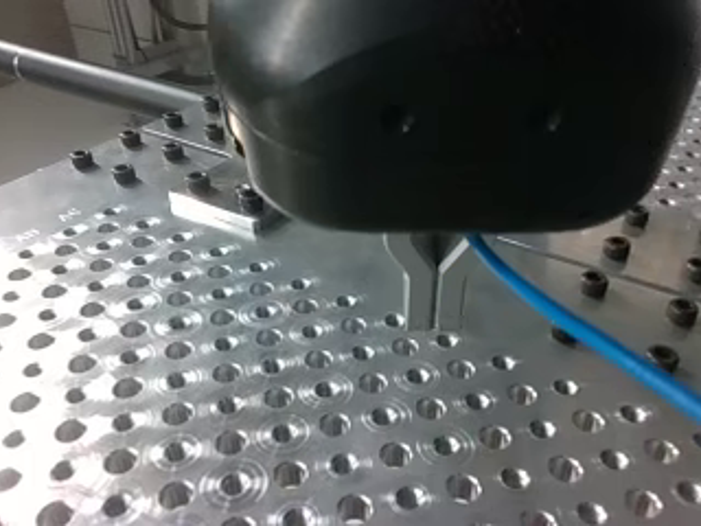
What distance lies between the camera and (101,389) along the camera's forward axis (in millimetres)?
201

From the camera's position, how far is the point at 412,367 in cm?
20.7

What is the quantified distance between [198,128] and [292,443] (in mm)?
234

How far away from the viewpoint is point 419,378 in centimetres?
20.2

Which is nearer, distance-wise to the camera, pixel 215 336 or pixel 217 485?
pixel 217 485

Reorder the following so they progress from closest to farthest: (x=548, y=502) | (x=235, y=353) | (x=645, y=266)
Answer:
(x=548, y=502) < (x=235, y=353) < (x=645, y=266)

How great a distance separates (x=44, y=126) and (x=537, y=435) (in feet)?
7.284

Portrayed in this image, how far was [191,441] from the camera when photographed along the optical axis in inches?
7.22

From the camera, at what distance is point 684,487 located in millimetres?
167

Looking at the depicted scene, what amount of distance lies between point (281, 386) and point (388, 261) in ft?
0.253

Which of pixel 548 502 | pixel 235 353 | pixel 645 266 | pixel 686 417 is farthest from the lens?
pixel 645 266

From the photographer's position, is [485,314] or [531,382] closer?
[531,382]

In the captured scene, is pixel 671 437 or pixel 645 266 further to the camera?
pixel 645 266

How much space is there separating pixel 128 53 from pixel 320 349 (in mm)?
2039

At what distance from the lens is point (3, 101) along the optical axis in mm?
2280

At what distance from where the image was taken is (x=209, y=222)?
284 mm

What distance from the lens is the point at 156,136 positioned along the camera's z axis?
36.3 cm

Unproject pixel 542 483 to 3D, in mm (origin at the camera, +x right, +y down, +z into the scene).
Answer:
(50, 57, 169)

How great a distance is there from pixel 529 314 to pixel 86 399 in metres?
0.143

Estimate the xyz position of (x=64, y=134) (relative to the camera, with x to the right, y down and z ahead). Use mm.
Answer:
(-853, -382, 2059)

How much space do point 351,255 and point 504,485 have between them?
0.117 m

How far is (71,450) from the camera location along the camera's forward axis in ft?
0.597

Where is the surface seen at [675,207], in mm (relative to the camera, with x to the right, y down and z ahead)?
(145, -25, 291)
